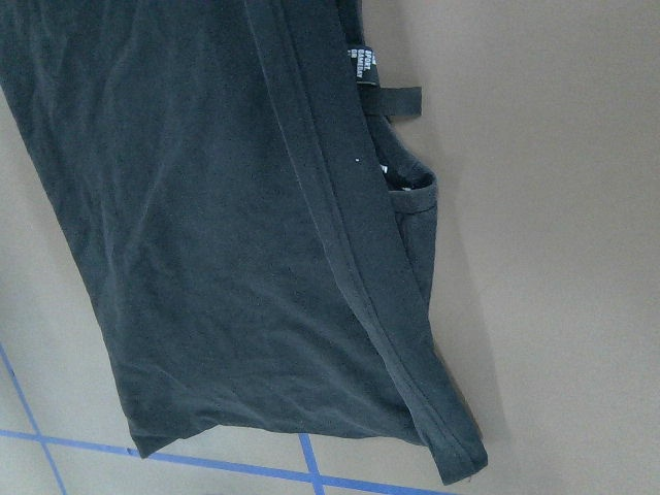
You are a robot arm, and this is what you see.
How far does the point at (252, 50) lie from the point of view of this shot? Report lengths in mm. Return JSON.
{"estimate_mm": 302}
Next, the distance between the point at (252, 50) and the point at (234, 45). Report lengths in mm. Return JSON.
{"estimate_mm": 13}
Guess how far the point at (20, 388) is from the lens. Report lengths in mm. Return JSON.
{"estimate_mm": 548}
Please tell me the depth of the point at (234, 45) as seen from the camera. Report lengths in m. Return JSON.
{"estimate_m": 0.306}
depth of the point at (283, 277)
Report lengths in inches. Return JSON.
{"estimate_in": 13.8}
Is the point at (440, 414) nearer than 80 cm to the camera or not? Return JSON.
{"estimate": true}
